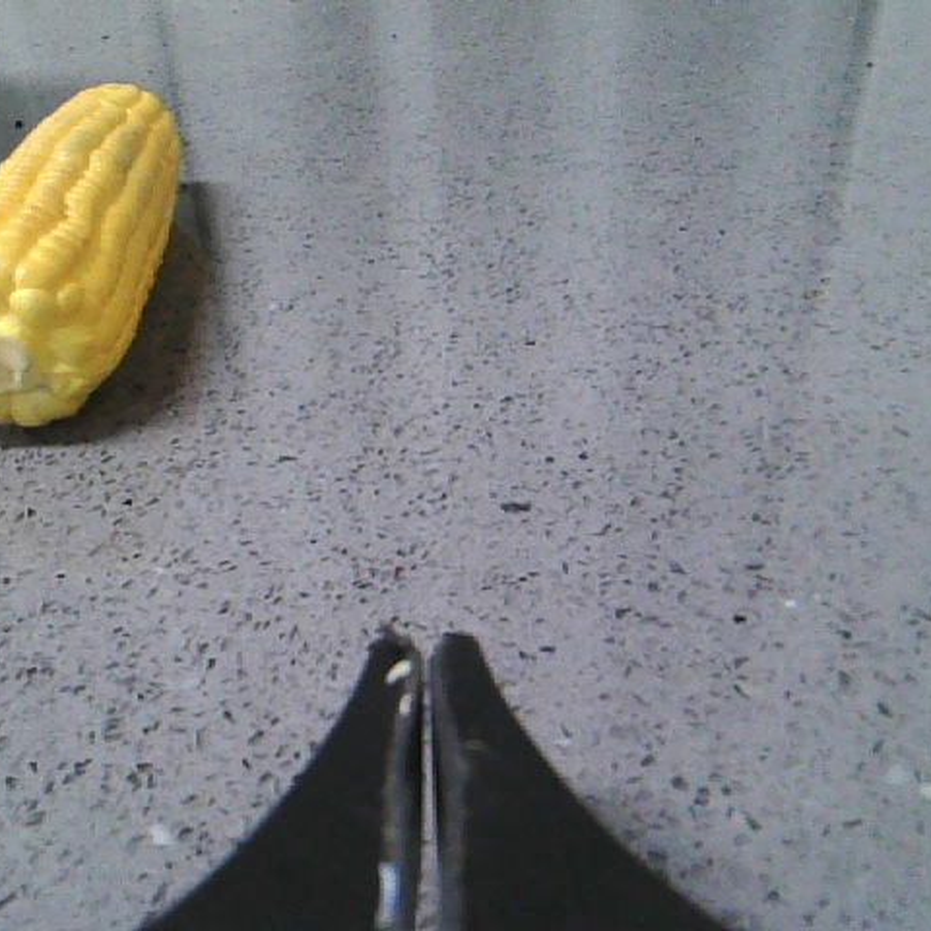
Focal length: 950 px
> Side offset from my fingertips to the corn @ (45, 255)? I need it in metres. Roughly is fine.
left: 0.08 m
> How far past the fingertips, in the pointing direction, is the corn @ (45, 255)? I need it in metres. Roughly is fine.
0.11 m
